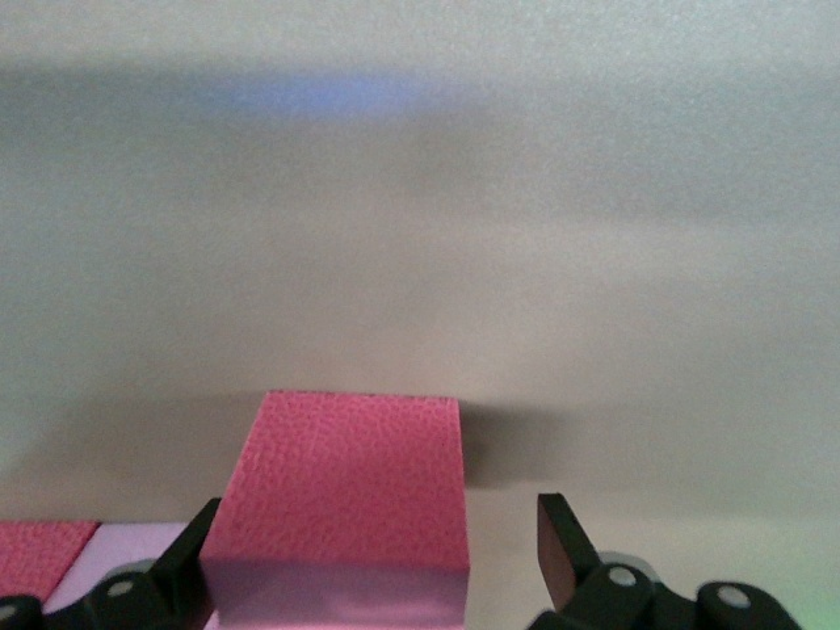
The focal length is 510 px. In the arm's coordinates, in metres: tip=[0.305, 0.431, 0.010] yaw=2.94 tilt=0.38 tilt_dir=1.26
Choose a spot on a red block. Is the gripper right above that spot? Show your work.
Red block: at (344, 492)
Going straight down, the gripper lands at: (393, 472)
Error right in the image ≈ -0.008 m
Error up in the image ≈ 0.031 m, after correcting for the viewing angle (in raw pixels, the point is below the landing spot)
Image right, in the arm's axes = (cos(yaw), sin(yaw)) = (cos(2.94), sin(2.94)) = (-0.980, 0.200)
Image up, in the arm's axes = (-sin(yaw), cos(yaw)) = (-0.200, -0.980)
Move = error right × image right + error up × image up = -0.008 × (-0.980, 0.200) + 0.031 × (-0.200, -0.980) = (0.002, -0.032) m
New position = tip + move = (0.305, 0.431) + (0.002, -0.032) = (0.307, 0.399) m
Distance to move = √(0.002² + (-0.032)²) = 0.032 m
Lined up (within 0.02 m)? 0.032 ≥ 0.02, so no
